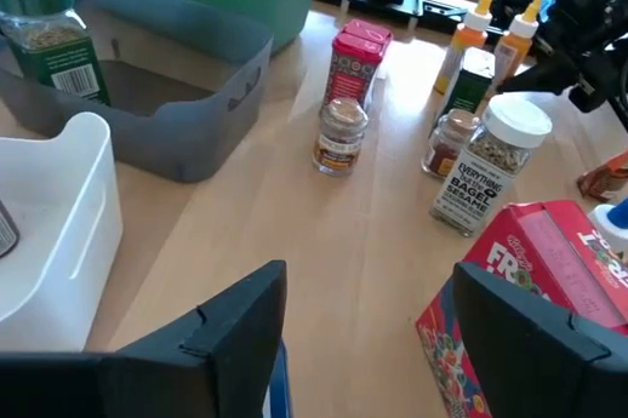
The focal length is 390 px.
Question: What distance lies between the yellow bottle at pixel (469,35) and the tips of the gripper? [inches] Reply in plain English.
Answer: The gap from the gripper tips to the yellow bottle at pixel (469,35) is around 16.1 in.

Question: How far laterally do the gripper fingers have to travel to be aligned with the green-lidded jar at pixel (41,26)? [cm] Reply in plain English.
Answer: The lateral move that lines the hand up with the green-lidded jar at pixel (41,26) is 20.5 cm to the left.

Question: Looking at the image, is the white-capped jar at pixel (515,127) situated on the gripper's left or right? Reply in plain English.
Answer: To bring the tool in line with the white-capped jar at pixel (515,127), nudge it right.

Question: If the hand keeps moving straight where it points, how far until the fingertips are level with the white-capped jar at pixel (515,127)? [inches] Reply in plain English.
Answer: In the gripper's forward direction, the gap from the tips to the white-capped jar at pixel (515,127) measures 6.3 in.

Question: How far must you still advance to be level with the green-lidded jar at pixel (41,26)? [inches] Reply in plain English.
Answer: The forward offset of the green-lidded jar at pixel (41,26) from the gripper's fingertips along the approach axis is 7.4 in.

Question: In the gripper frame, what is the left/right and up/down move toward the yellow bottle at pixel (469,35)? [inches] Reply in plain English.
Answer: The in-plane displacement from the gripper axis to the yellow bottle at pixel (469,35) amounts to 5.5 in to the right and 3.5 in up.

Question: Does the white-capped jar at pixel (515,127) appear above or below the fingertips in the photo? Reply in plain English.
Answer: In the photo, the white-capped jar at pixel (515,127) is above the fingertips.

